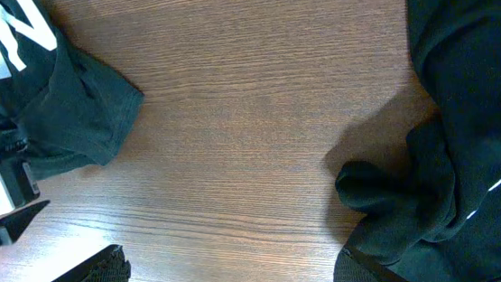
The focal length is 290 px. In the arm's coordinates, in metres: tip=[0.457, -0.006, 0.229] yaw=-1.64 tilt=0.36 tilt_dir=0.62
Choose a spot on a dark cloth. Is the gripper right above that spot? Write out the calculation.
Dark cloth: at (454, 253)
Going straight down, the gripper lands at: (281, 154)
Error right in the image ≈ 0.171 m
Error up in the image ≈ -0.087 m
Image right, in the arm's axes = (cos(yaw), sin(yaw)) = (cos(-1.64), sin(-1.64)) = (-0.069, -0.998)
Image up, in the arm's axes = (-sin(yaw), cos(yaw)) = (0.998, -0.069)
Move = error right × image right + error up × image up = 0.171 × (-0.069, -0.998) + (-0.087) × (0.998, -0.069) = (-0.099, -0.165) m
Goal = tip + move = (0.457, -0.006) + (-0.099, -0.165) = (0.358, -0.171) m
Length of the move = √((-0.099)² + (-0.165)²) = 0.192 m
Lined up (within 0.02 m)? 0.192 ≥ 0.02, so no
